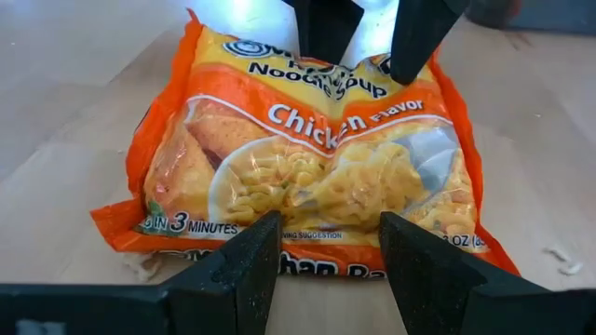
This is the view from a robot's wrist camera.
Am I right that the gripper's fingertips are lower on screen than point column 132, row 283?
No.

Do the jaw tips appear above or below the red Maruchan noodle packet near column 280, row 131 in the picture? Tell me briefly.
The jaw tips appear below the red Maruchan noodle packet near column 280, row 131 in the picture.

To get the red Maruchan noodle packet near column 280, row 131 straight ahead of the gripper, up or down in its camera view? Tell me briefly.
In the picture, up.

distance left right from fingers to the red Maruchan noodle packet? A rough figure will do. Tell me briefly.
Something like 2 centimetres to the left.

